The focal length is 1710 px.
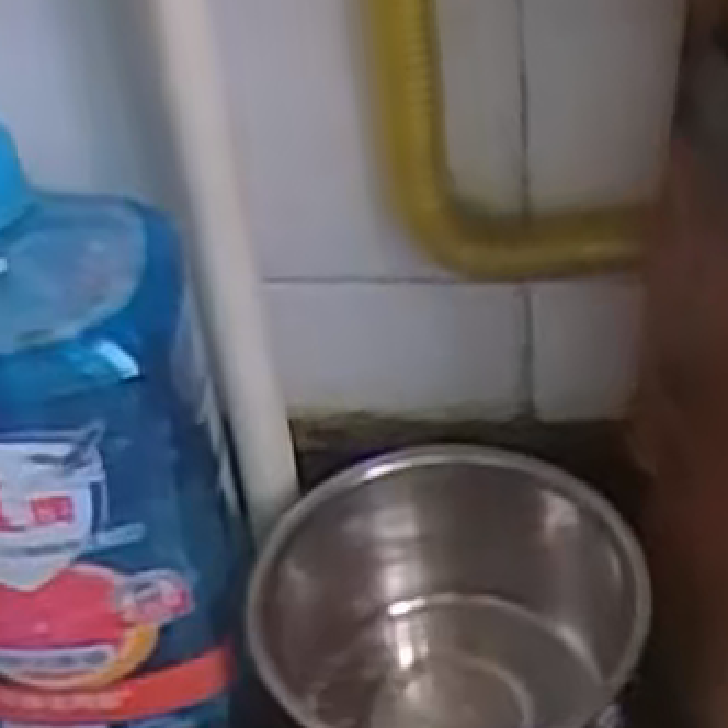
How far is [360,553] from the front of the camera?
631mm

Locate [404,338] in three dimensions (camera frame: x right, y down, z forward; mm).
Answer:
(15, -9, 612)

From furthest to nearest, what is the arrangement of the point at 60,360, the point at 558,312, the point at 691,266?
the point at 558,312 → the point at 691,266 → the point at 60,360

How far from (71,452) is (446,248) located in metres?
0.15

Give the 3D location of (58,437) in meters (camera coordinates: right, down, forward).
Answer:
(-0.085, 0.021, 0.478)

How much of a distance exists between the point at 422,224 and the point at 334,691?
0.557 ft

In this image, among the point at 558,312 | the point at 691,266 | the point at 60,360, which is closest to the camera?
the point at 60,360

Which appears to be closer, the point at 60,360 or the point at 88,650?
the point at 60,360

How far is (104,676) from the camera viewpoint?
1.813ft

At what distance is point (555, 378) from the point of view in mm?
619

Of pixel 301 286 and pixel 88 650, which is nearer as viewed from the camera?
pixel 88 650

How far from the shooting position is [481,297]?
0.59 meters

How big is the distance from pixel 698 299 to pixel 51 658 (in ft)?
0.77

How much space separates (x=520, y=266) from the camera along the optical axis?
55.9cm

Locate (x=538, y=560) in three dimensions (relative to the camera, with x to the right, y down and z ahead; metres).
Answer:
(0.065, 0.073, 0.636)

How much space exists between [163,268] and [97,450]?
0.05 metres

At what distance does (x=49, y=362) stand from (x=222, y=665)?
14.9 cm

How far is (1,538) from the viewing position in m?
0.50

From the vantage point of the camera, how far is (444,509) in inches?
25.15

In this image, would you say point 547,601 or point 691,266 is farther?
point 547,601

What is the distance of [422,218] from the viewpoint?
0.56 m

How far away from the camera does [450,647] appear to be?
2.050ft

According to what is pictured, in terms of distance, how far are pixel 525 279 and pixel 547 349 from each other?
0.143 feet
